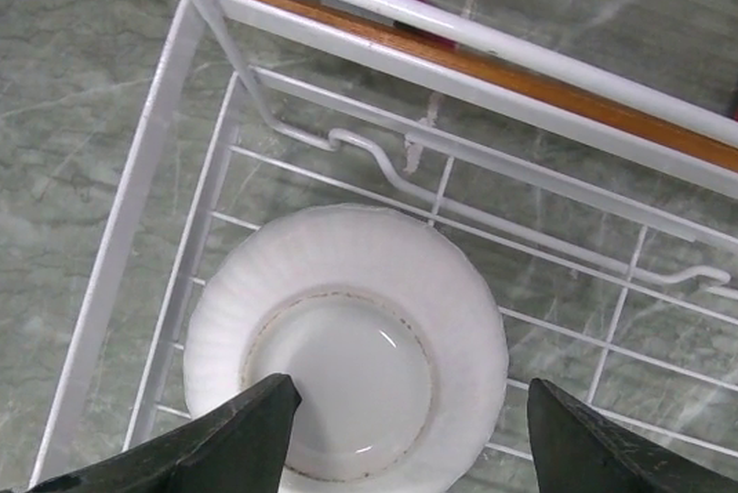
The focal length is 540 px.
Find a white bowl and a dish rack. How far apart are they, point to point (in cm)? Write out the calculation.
White bowl: at (352, 300), depth ≈ 15.0 cm
Dish rack: at (658, 258), depth ≈ 26.8 cm
Gap in the image plane ≈ 14.1 cm
Depth gap = 26.8 - 15.0 = 11.8 cm
Distance = √(gap in the image plane² + depth gap²) = √(14.1² + 11.8²) = 18.4 cm
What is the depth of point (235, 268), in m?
0.156
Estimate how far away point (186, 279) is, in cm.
20.8
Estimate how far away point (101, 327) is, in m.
0.152
